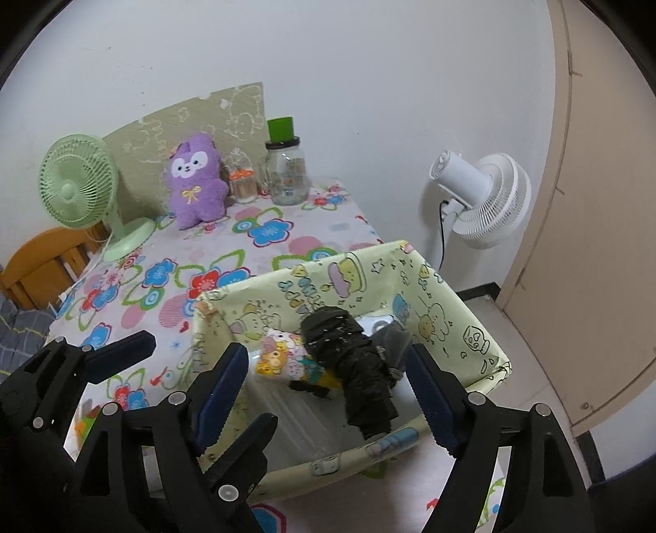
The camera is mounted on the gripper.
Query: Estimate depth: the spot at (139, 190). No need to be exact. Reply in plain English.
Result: The scene depth at the spot at (139, 190) is 524 mm.
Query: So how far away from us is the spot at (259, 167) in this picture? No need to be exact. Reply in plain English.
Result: The camera is separated from the spot at (259, 167) by 586 mm.
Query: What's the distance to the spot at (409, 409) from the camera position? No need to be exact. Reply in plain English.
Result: The spot at (409, 409) lies at roughly 197 mm from the camera.
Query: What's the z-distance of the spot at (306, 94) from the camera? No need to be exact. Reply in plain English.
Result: The spot at (306, 94) lies at roughly 483 mm from the camera.
